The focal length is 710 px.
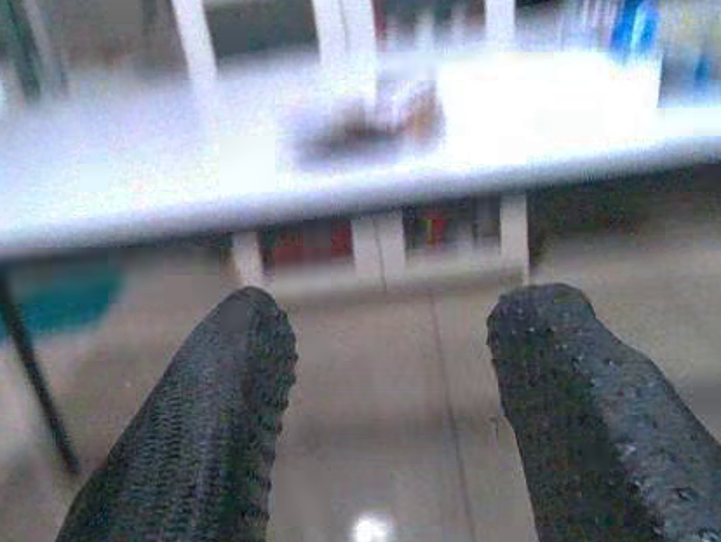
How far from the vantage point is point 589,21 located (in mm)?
653

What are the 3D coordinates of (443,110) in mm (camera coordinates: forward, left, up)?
(504, -59, 114)

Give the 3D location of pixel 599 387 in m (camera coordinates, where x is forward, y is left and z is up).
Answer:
(0.071, -0.024, -0.012)

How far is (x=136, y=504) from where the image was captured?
61mm

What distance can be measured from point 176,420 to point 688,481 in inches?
1.83

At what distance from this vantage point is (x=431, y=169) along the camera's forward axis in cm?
44.4

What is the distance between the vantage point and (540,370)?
0.274 ft

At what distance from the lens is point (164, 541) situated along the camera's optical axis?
0.187 feet

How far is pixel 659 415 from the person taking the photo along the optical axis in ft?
0.220

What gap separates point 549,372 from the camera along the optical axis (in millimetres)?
81

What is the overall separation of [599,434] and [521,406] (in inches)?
0.92

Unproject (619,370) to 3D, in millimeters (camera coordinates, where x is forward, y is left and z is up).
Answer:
(74, -27, -10)

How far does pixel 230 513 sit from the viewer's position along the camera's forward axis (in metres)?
0.062

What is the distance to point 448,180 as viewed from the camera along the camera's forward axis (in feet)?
1.445
